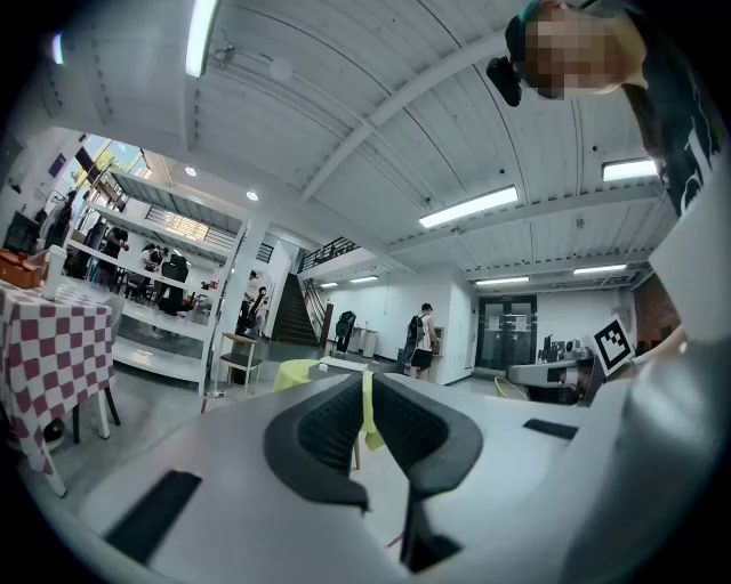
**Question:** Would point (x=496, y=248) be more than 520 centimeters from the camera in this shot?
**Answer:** nope

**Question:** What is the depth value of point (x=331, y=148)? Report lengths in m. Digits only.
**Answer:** 1.649

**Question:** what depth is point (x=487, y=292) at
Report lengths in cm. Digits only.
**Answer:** 486.3

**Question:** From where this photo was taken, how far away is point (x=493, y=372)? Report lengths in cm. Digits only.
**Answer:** 418.4

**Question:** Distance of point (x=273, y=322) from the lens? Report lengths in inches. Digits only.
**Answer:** 148.7

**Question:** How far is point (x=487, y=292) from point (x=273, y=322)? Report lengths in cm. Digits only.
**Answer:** 618.4

